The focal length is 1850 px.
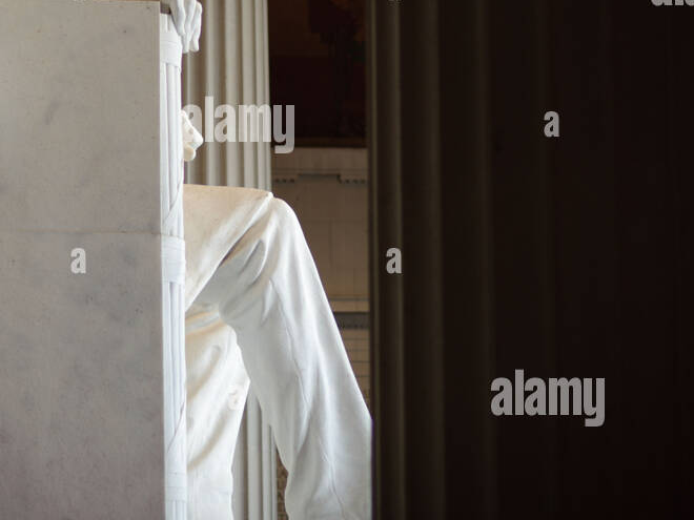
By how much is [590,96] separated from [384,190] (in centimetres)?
47

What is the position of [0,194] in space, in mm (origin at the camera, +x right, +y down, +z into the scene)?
(-975, -182, 5171)

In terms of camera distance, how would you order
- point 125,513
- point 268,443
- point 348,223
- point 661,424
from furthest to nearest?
1. point 348,223
2. point 268,443
3. point 125,513
4. point 661,424

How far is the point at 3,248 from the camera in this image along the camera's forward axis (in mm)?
5156

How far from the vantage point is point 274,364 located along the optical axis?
645 cm

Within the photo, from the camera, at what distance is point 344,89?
56.8 feet

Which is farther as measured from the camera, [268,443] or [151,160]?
[268,443]

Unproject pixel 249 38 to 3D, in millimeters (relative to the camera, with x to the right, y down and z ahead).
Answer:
(-577, -1320, 10975)

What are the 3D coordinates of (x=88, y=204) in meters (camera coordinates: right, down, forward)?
(-0.73, -0.16, 5.23)

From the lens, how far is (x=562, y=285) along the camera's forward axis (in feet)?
11.1

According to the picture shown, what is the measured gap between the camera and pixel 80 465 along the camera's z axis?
5095 millimetres

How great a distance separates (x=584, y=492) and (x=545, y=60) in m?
0.78

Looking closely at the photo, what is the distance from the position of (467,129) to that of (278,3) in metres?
14.1

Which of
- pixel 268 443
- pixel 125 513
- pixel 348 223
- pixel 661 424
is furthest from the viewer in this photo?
pixel 348 223

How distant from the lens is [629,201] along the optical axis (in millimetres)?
3376

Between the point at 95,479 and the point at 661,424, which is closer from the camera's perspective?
the point at 661,424

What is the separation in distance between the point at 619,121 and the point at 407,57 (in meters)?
0.44

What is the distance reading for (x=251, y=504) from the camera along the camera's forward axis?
1062 cm

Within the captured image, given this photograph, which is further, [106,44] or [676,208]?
[106,44]

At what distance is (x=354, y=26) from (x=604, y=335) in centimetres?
1425

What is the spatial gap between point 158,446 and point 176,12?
129 centimetres

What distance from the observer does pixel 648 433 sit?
10.9 feet

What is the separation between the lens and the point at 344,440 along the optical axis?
642cm
